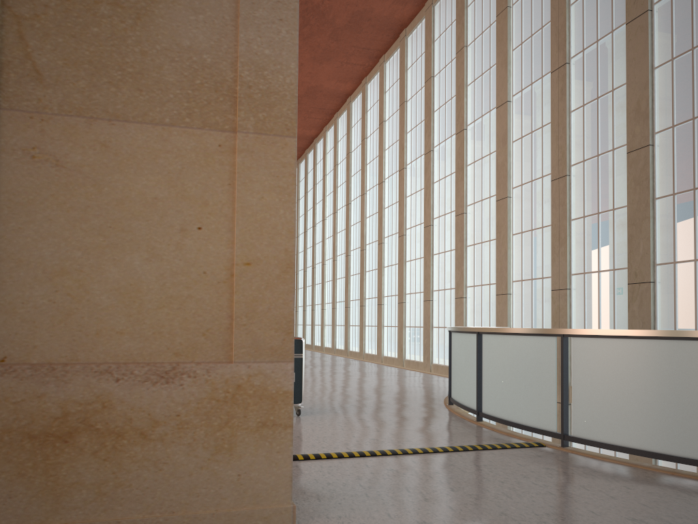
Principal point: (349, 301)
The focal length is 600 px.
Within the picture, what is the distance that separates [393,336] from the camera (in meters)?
32.8

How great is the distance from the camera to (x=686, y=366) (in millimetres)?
7441

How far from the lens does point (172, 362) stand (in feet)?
17.1

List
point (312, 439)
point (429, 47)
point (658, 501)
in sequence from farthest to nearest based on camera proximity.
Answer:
point (429, 47)
point (312, 439)
point (658, 501)

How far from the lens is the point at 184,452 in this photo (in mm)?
5199

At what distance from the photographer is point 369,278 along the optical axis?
36.8 m

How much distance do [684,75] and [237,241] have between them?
13.8 metres

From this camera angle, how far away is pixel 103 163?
16.8ft

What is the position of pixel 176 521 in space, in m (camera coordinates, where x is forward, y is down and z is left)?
(5.13, 1.87, 1.47)

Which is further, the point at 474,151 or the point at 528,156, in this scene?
the point at 474,151

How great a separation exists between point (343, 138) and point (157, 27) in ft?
127

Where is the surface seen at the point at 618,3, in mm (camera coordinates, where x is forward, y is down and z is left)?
(16753, -8264, -7487)

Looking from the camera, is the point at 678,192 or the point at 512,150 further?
the point at 512,150

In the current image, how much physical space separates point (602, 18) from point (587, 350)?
42.8 ft

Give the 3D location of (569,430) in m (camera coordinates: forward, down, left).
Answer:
(18.26, 3.89, -6.68)

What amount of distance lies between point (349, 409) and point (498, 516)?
23.9ft

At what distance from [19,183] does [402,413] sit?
29.3ft

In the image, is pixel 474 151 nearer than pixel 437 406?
No

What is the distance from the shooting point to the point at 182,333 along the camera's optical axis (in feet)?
17.2

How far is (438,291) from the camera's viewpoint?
89.8 feet

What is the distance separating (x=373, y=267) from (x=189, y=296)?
1221 inches

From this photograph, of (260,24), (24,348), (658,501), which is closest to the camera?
(24,348)

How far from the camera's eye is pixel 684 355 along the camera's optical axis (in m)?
7.46
